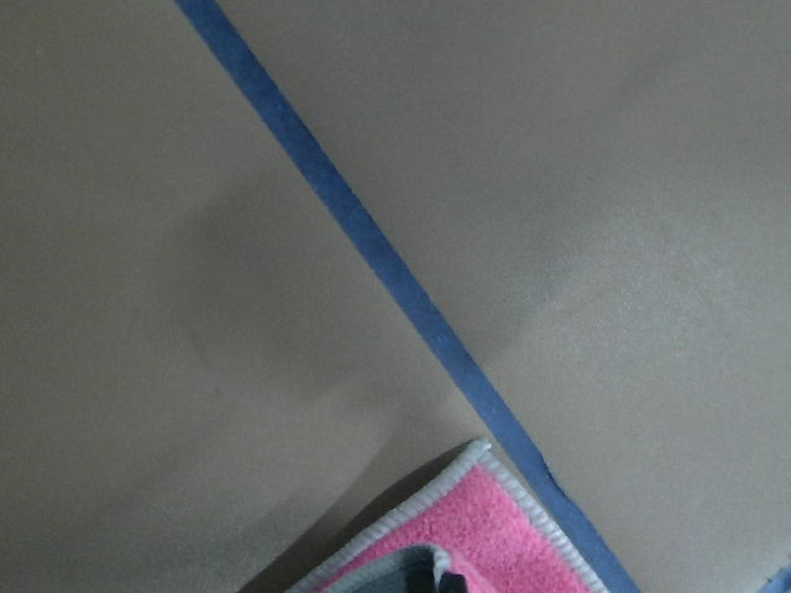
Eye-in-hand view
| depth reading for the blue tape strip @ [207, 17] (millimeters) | 177 |
